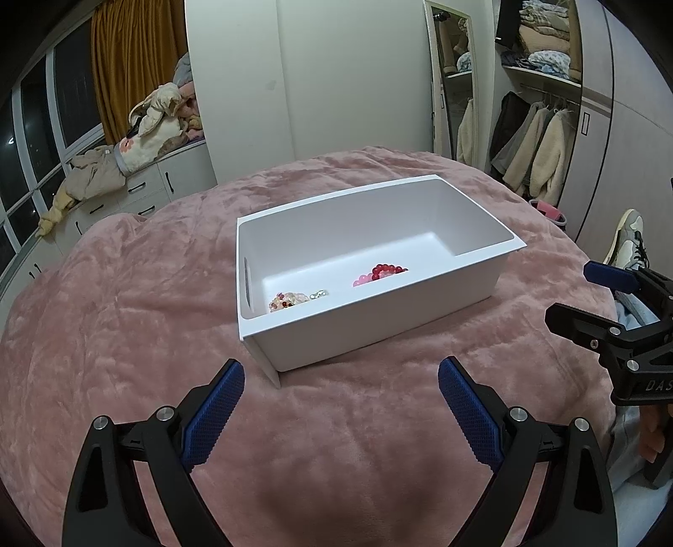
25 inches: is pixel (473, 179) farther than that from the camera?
No.
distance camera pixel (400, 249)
14.8 inches.
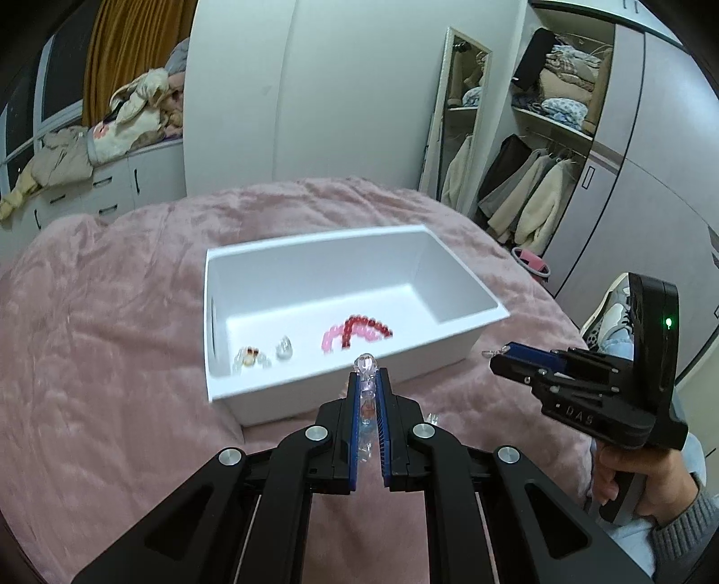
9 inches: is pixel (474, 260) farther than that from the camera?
Yes.
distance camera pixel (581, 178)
40.1 inches.
